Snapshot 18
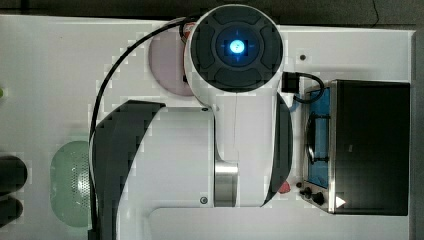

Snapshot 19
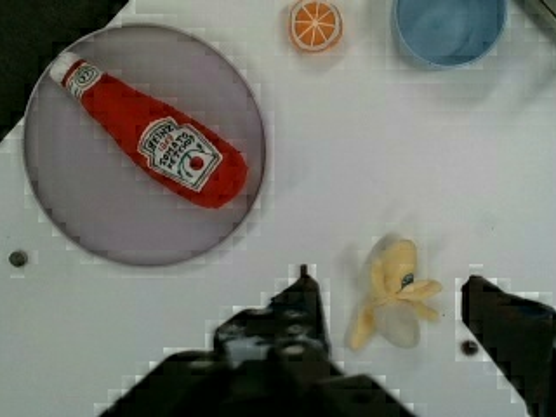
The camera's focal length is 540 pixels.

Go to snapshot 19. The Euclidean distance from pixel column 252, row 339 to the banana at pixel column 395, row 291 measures 476 mm.
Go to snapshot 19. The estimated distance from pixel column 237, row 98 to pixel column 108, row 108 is 131 mm.
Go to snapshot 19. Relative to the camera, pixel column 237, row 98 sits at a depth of 572 mm.
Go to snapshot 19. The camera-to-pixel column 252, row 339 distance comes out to 116 mm.
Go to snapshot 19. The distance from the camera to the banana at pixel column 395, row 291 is 570 mm.
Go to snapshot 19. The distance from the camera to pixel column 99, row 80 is 544 mm.
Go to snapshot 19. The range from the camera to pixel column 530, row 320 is 138 mm.
